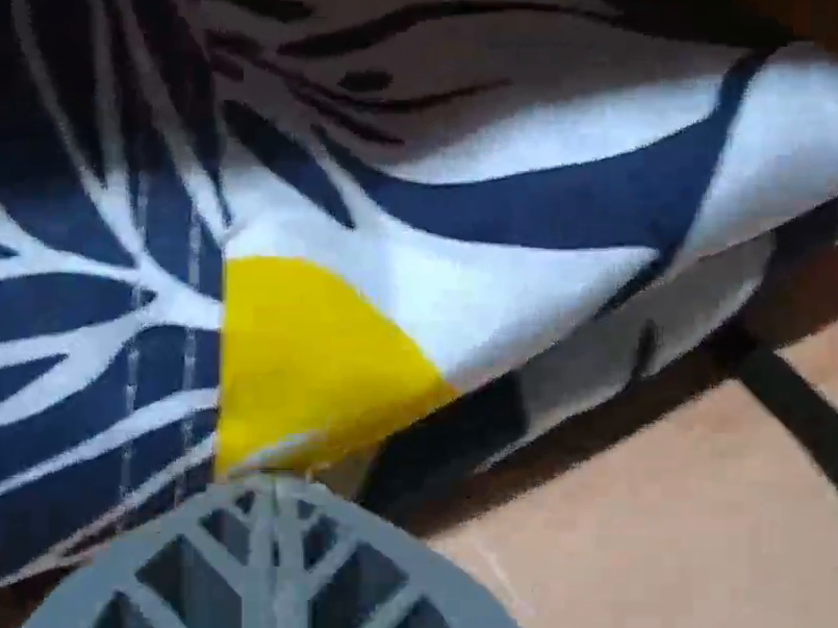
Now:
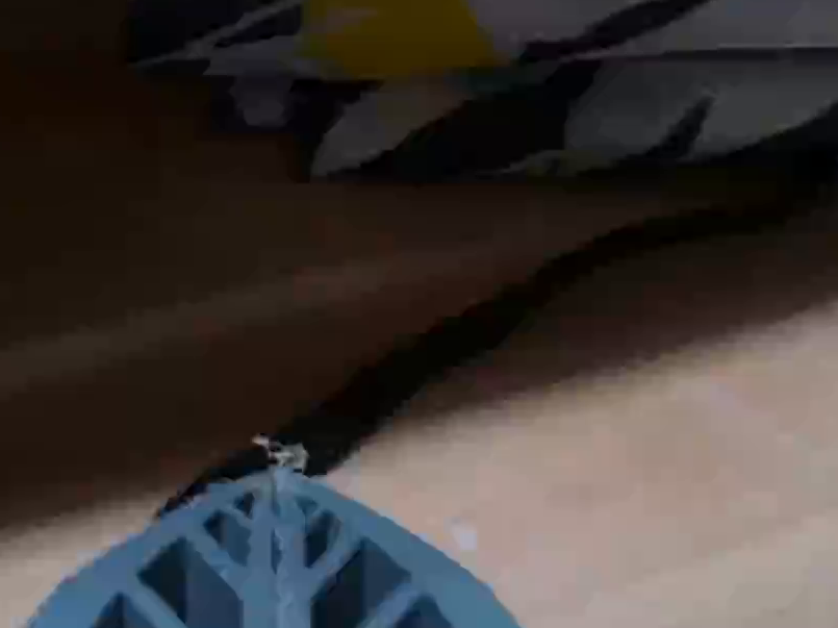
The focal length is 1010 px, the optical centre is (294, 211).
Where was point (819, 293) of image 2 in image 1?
hidden
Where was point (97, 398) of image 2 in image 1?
out of view
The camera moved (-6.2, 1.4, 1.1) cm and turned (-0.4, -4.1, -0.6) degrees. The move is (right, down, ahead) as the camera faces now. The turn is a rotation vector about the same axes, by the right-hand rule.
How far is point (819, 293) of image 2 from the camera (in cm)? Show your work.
In image 1: hidden, so can't triangulate
Depth: about 15.1 cm
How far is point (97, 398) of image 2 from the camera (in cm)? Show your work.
In image 1: out of view, so can't triangulate
Depth: about 14.5 cm
